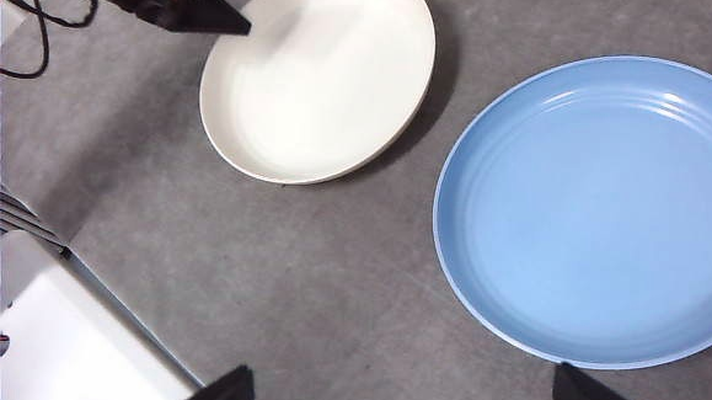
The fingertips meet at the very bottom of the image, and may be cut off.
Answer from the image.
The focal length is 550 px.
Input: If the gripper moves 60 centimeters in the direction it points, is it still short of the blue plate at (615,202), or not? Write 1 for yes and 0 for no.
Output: 0
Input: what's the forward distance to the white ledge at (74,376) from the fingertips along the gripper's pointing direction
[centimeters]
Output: 26.2 centimeters
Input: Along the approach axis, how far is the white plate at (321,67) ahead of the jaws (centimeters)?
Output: 38.5 centimeters
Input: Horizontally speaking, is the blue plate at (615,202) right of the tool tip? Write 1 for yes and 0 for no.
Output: 1
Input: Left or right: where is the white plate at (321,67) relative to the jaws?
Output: left
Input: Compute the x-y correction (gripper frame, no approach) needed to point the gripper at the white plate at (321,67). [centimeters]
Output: left 6.8 centimeters and up 4.6 centimeters
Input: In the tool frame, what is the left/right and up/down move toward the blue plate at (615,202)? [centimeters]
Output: right 13.0 centimeters and down 2.5 centimeters
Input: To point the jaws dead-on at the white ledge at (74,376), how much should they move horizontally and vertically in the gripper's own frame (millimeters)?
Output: left 254 millimeters and down 175 millimeters
